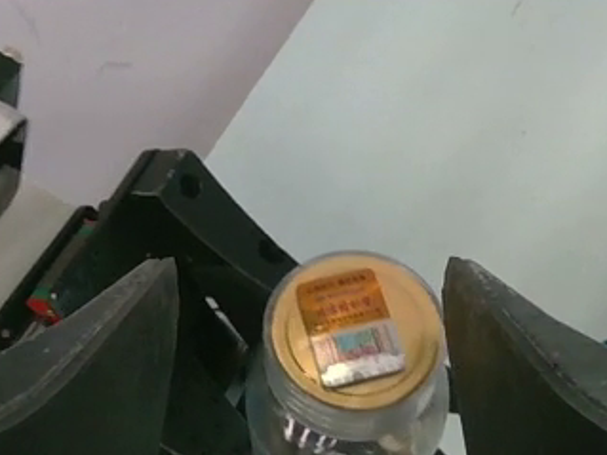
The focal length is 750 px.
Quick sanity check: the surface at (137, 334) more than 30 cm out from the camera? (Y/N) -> N
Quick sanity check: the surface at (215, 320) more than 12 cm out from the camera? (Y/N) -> Y
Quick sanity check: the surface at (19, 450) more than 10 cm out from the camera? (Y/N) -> N
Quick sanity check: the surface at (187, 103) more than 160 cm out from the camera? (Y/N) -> N
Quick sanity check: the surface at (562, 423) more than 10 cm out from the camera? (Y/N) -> N
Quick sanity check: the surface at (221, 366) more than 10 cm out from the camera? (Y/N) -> Y
